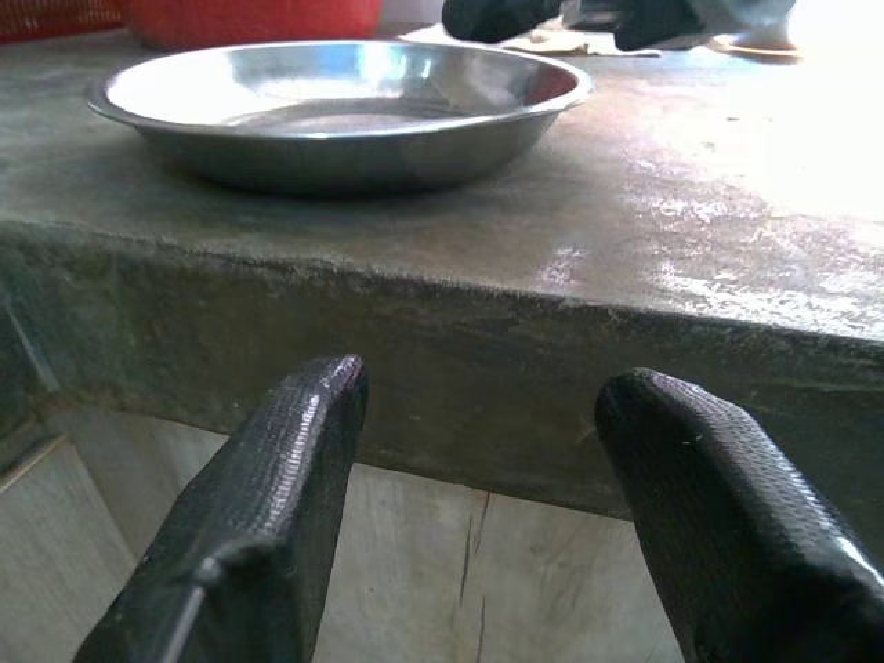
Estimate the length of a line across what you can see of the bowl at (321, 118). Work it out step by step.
Real size ≈ 13.1 cm
Edges: (122, 122), (557, 114)
Size in the image = √((557 - 122)² + (122 - 114)²) = 435 px
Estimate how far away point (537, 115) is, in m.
0.170
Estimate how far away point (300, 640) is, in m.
0.067
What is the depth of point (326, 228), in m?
0.167
